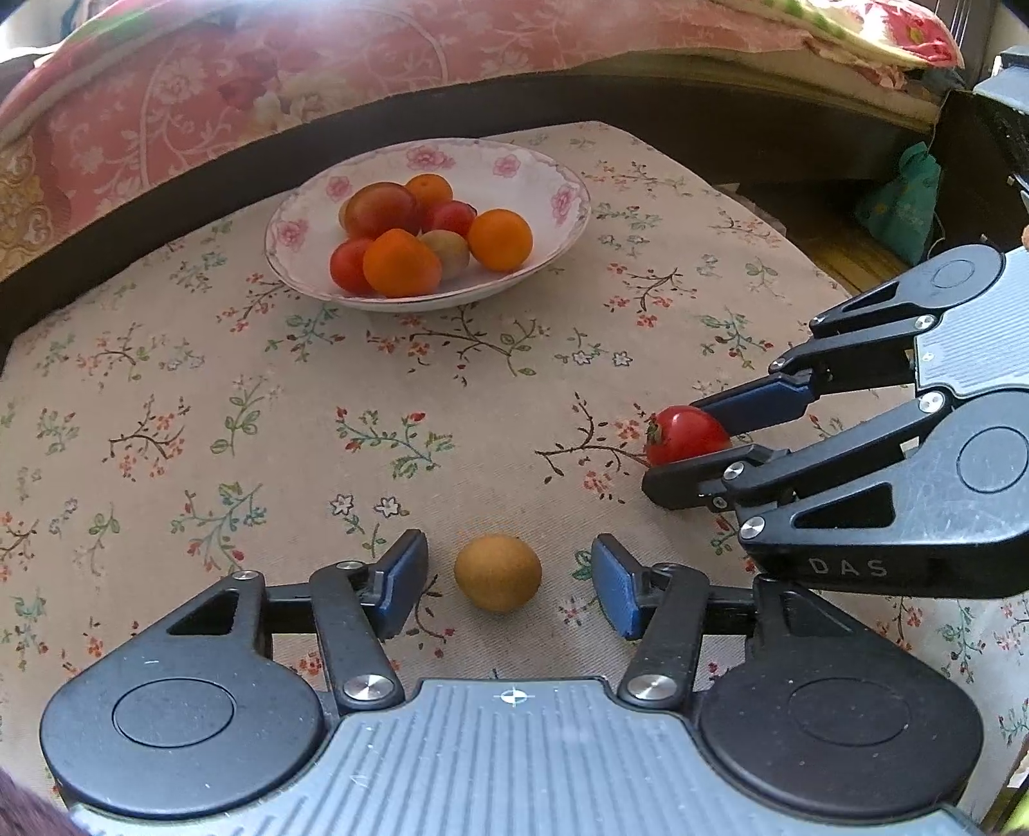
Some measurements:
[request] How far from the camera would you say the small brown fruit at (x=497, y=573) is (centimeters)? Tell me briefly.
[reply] I'd estimate 14.3cm.
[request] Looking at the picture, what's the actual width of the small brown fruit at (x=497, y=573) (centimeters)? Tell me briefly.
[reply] Somewhere near 2.7cm.
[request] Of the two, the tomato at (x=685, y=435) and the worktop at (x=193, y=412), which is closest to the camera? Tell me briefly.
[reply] The tomato.
